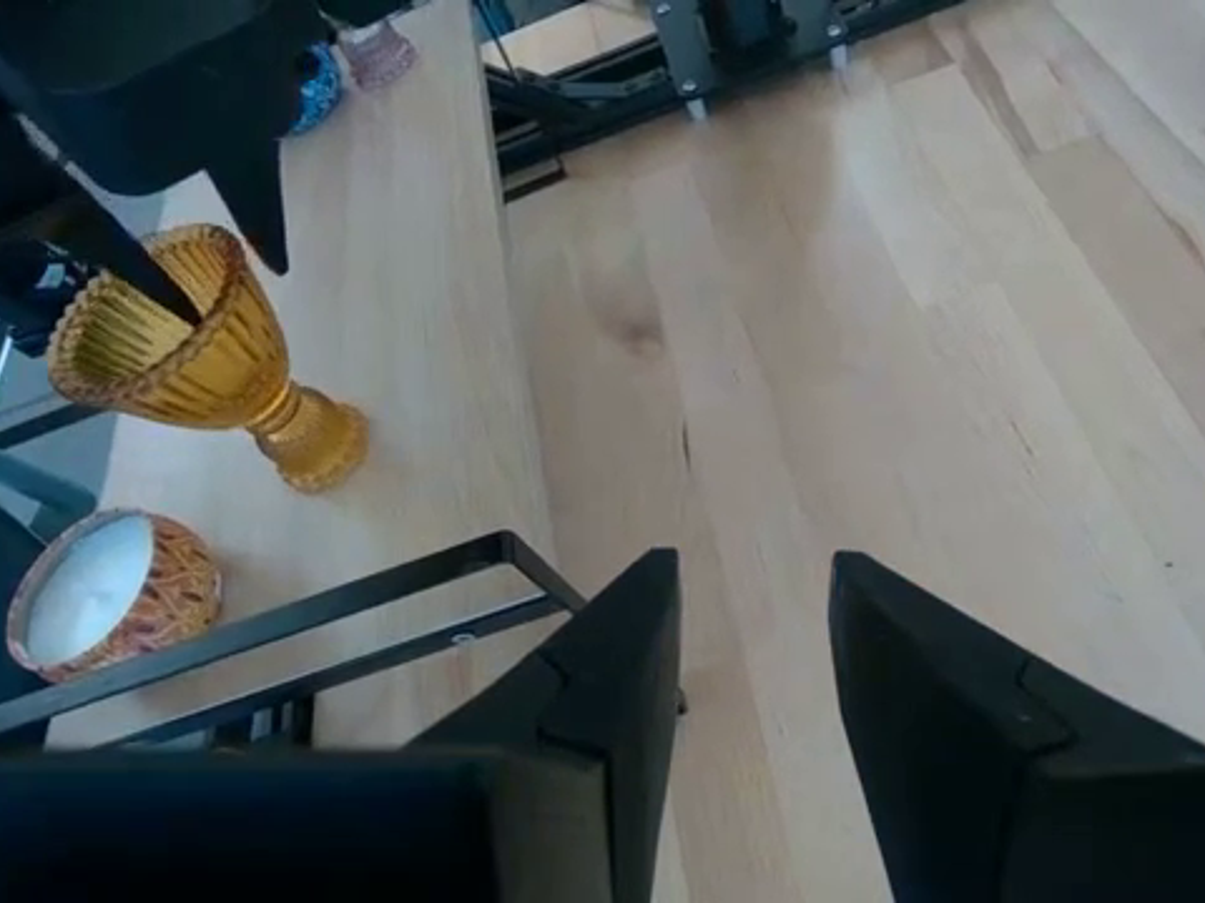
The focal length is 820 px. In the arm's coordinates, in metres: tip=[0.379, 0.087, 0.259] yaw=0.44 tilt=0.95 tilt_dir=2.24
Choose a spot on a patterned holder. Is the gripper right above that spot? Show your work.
Patterned holder: pixel (174, 610)
Going straight down, the gripper lands at: (912, 831)
Offset right in the image ~ -0.223 m
Offset up in the image ~ 0.055 m
Image right, in the arm's axes = (cos(yaw), sin(yaw)) = (cos(0.44), sin(0.44)) = (0.905, 0.426)
Image up, in the arm's axes = (-sin(yaw), cos(yaw)) = (-0.426, 0.905)
Move = offset right * image right + offset up * image up = -0.223 * (0.905, 0.426) + 0.055 * (-0.426, 0.905) = (-0.225, -0.045) m
Goal = tip + move = (0.379, 0.087) + (-0.225, -0.045) = (0.154, 0.042) m
Distance to move = sqrt((-0.225)**2 + (-0.045)**2) = 0.229 m
Lined up (within 0.02 m)? 0.229 >= 0.02, so no
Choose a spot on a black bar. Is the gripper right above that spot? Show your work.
Black bar: pixel (535, 605)
Going straight down, the gripper lands at: (912, 831)
Offset right in the image ~ -0.101 m
Offset up in the image ~ 0.054 m
Image right, in the arm's axes = (cos(yaw), sin(yaw)) = (cos(0.44), sin(0.44)) = (0.905, 0.426)
Image up, in the arm's axes = (-sin(yaw), cos(yaw)) = (-0.426, 0.905)
Move = offset right * image right + offset up * image up = -0.101 * (0.905, 0.426) + 0.054 * (-0.426, 0.905) = (-0.114, 0.006) m
Goal = tip + move = (0.379, 0.087) + (-0.114, 0.006) = (0.265, 0.093) m
Distance to move = sqrt((-0.114)**2 + 0.006**2) = 0.114 m
Lined up (within 0.02 m)? 0.114 >= 0.02, so no
